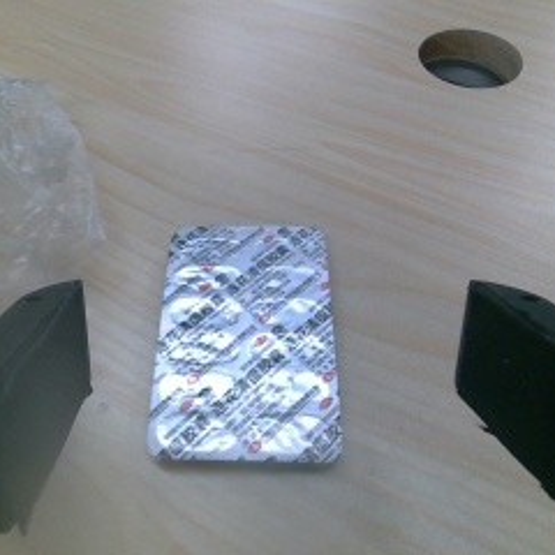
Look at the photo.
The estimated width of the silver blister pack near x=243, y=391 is 57mm.
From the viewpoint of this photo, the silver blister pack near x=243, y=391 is 155mm away.
